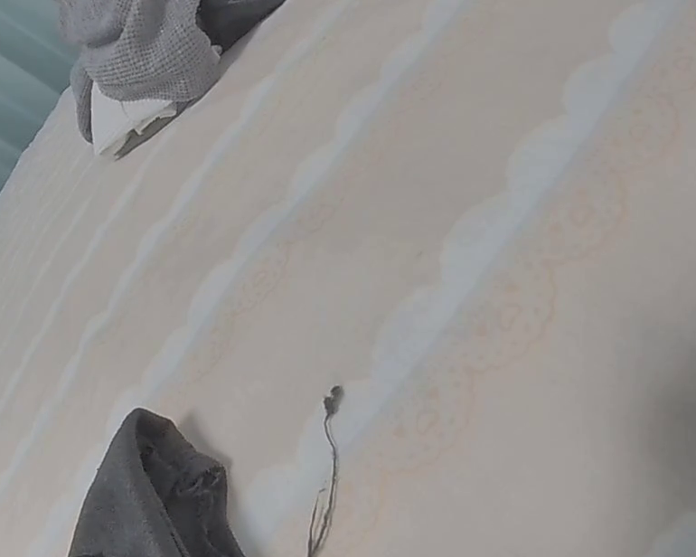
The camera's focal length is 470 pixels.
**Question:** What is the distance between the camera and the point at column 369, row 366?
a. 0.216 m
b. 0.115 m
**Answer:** b.

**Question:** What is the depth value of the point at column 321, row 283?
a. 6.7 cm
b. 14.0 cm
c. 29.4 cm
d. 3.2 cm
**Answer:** b.

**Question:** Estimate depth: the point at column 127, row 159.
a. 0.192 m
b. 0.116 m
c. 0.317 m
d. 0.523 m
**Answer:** c.

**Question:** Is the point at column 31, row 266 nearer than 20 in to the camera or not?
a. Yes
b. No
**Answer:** a.

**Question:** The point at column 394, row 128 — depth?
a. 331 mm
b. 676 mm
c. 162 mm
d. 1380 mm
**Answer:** c.

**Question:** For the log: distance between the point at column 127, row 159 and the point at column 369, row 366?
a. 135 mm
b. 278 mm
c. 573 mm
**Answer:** b.

